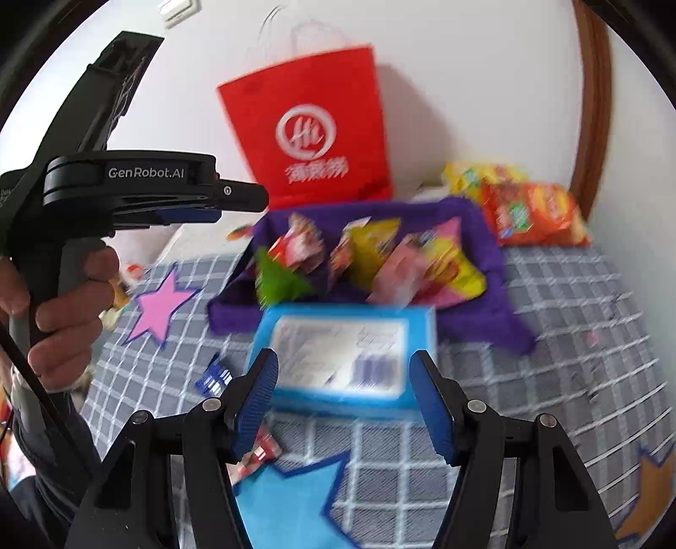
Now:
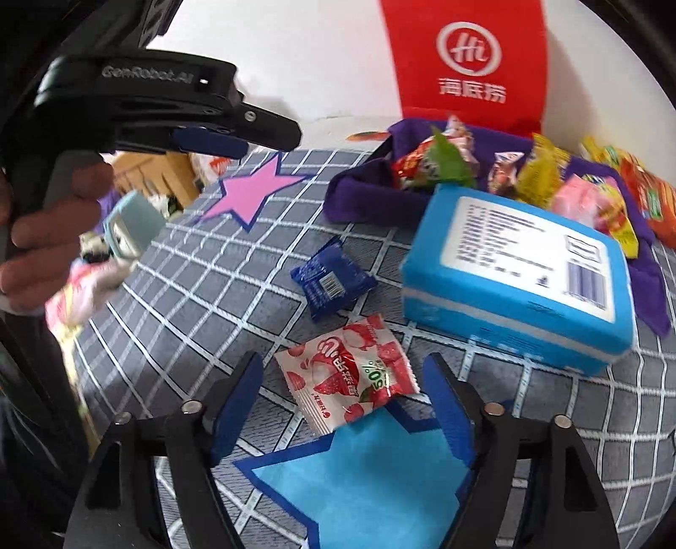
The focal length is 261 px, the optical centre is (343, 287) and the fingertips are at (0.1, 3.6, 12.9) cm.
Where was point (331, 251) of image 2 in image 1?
[215, 365]
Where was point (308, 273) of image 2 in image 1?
[205, 384]
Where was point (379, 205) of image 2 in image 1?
[242, 320]
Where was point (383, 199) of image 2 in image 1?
[242, 316]
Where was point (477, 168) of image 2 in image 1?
[320, 256]
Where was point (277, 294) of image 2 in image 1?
[190, 403]
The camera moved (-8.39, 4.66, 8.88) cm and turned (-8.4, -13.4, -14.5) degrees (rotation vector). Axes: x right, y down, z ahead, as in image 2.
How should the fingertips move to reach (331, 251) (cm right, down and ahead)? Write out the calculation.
In image 1: (215, 365)
Lens distortion: too large to triangulate
Estimated depth ≈ 20.2 cm
Right of the camera = (x - centre x) · depth / focal length = (331 - 343) · 20.2 / 261 = -0.9 cm
Down from the camera = (y - centre y) · depth / focal length = (251 - 287) · 20.2 / 261 = -2.8 cm
From the fingertips = (right, down, depth) - fingertips = (-0.9, -2.8, 20.2) - (0.1, 3.6, 12.9) = (-1.0, -6.4, 7.3) cm
Between the fingers? no
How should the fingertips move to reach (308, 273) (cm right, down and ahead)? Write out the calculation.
In image 1: (205, 384)
Lens distortion: too large to triangulate
Estimated depth ≈ 19.8 cm
Right of the camera = (x - centre x) · depth / focal length = (308 - 343) · 19.8 / 261 = -2.7 cm
Down from the camera = (y - centre y) · depth / focal length = (273 - 287) · 19.8 / 261 = -1.1 cm
From the fingertips = (right, down, depth) - fingertips = (-2.7, -1.1, 19.8) - (0.1, 3.6, 12.9) = (-2.8, -4.7, 6.9) cm
Between the fingers? no
